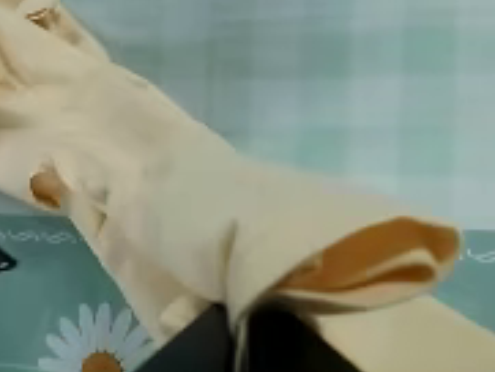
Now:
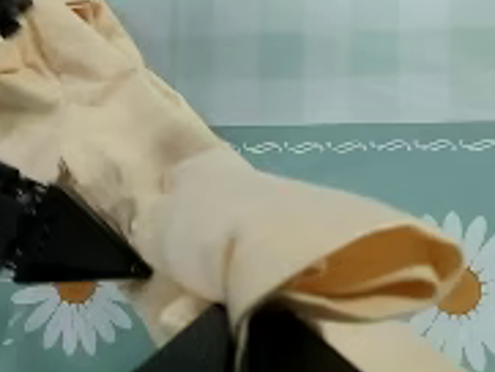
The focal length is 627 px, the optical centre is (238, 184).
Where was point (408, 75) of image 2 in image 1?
[463, 174]
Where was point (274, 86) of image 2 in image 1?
[313, 179]
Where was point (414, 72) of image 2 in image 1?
[469, 171]
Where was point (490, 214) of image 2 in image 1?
out of view
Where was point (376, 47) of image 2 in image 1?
[426, 141]
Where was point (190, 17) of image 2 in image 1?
[224, 100]
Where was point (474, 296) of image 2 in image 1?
out of view
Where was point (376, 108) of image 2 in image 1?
[424, 209]
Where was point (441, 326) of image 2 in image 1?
out of view
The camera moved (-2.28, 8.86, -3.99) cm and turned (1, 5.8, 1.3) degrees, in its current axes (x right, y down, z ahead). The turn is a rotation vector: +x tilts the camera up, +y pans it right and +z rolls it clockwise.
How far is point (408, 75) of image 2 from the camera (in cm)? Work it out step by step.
In image 1: (463, 174)
Lens distortion: small
Corrected for the turn = (463, 174) rotated by (-1, -5.8, -1.3) degrees = (393, 181)
Shift in y = 181 - 75 = 106 px
Pixels from centre = 181 - 184 = -3 px
Depth = (focal length * move down - pixels from centre * move ahead) / shift = (627 * 8.86 - (-3) * (-3.99)) / 106 = (5555.22 - 11.97) / 106 = 5543.25 / 106 = 52.3 cm
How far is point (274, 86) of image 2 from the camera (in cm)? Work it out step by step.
In image 1: (313, 179)
Lens distortion: small
Corrected for the turn = (313, 179) rotated by (-1, -5.8, -1.3) degrees = (249, 189)
Shift in y = 189 - 86 = 103 px
Pixels from centre = 189 - 184 = 5 px
Depth = (focal length * move down - pixels from centre * move ahead) / shift = (627 * 8.86 - 5 * (-3.99)) / 103 = (5555.22 - (-19.95)) / 103 = 5575.17 / 103 = 54.1 cm
